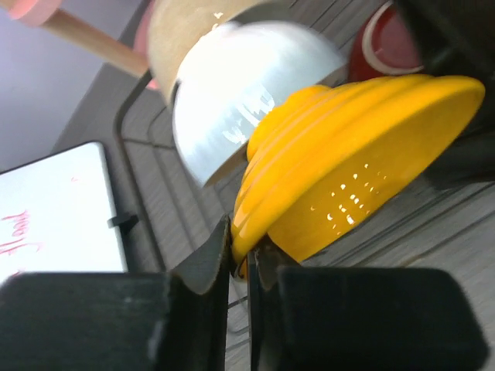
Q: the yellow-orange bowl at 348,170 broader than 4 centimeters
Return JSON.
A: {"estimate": true}
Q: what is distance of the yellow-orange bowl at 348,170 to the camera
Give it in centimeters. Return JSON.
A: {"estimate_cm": 17.3}
